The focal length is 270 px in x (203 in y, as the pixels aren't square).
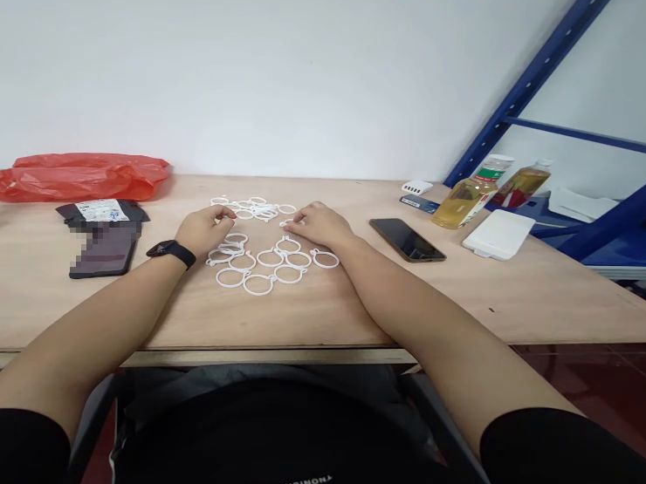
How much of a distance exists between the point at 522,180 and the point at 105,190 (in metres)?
1.074

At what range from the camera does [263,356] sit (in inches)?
17.51

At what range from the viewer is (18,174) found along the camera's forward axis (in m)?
0.384

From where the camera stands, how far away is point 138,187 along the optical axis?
51.2 cm

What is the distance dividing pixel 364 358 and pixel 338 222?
0.298 metres

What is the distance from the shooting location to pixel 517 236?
65.1cm

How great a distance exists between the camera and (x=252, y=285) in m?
0.405

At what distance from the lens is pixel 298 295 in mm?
414

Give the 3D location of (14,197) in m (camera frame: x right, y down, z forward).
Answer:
(-0.650, -0.118, 0.419)

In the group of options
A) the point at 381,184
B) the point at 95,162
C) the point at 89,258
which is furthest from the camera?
the point at 381,184

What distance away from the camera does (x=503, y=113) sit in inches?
30.45

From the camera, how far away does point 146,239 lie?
16.89 inches

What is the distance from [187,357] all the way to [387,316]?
30.5 cm

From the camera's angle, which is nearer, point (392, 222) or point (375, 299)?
point (375, 299)

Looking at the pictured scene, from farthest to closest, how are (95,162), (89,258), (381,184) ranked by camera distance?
(381,184) > (95,162) > (89,258)

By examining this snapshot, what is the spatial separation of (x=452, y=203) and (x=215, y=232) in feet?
1.766

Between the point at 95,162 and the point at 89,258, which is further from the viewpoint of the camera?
the point at 95,162

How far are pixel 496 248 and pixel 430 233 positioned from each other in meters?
0.106

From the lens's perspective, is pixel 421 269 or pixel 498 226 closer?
pixel 421 269

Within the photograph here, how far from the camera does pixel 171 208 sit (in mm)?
529

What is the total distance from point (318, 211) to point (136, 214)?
376 millimetres

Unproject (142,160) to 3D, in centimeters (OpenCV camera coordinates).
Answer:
(-45.4, -27.5, 57.7)

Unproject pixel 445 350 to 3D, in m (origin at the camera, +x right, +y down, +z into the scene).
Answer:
(0.111, 0.137, 0.324)
